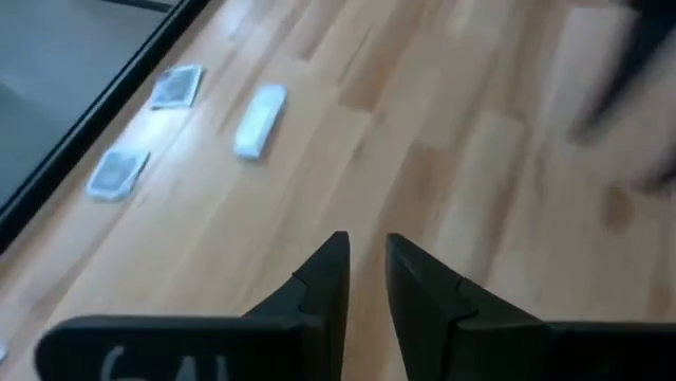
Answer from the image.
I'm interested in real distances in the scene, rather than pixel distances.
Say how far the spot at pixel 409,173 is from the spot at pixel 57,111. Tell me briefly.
About 2.02 m.

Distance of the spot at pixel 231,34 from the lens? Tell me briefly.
Estimated at 0.41 m.

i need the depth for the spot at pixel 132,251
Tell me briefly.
Somewhere near 0.30 m.

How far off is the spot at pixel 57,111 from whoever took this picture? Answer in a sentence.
It's about 1.65 m away.

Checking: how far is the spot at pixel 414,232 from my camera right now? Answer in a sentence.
The camera is 0.26 m from the spot at pixel 414,232.

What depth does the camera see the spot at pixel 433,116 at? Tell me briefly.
Maybe 0.30 m.

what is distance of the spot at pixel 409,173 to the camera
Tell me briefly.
0.28 m, roughly.

